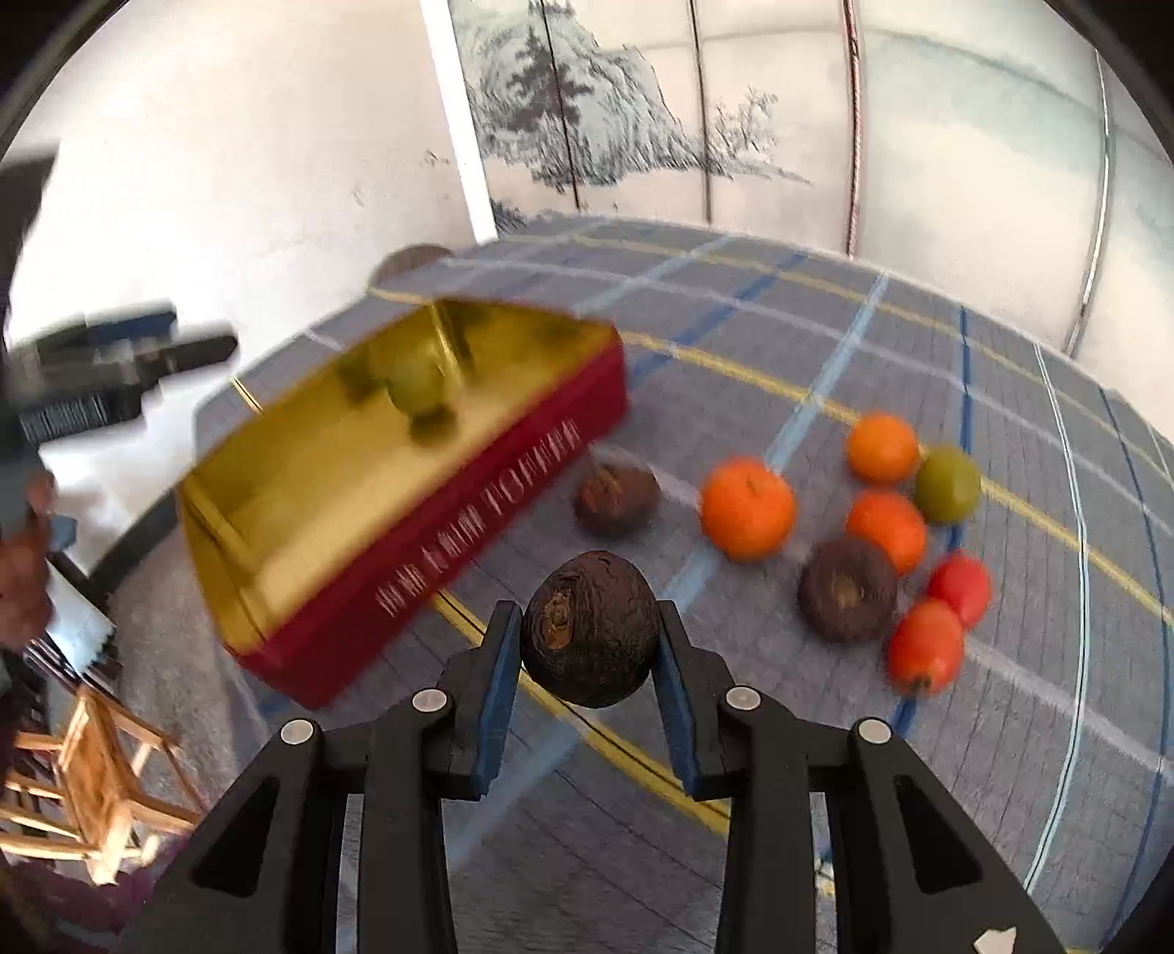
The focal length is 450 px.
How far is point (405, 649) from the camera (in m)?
0.167
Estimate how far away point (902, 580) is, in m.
0.154
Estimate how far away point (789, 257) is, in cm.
41.7
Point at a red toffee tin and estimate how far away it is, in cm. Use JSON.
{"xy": [470, 529], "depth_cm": 18.6}
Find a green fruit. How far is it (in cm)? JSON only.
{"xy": [947, 485], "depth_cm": 15.8}
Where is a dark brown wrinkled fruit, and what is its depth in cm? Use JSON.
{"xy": [591, 628], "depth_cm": 9.7}
